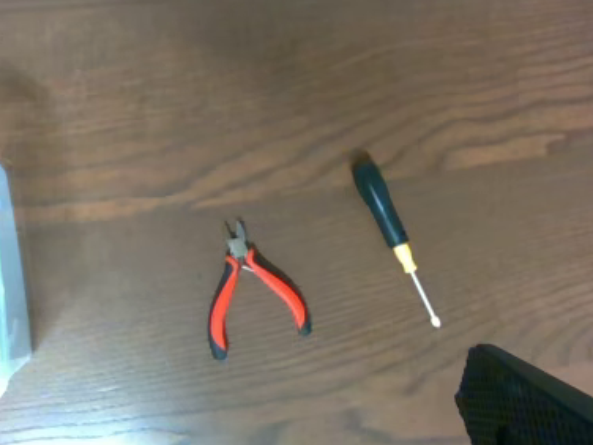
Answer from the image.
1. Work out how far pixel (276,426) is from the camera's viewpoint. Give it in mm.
420 mm
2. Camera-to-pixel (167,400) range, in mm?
403 mm
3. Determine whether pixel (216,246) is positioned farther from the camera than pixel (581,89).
nope
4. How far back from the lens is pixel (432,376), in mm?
453 mm
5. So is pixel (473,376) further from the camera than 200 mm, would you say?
nope
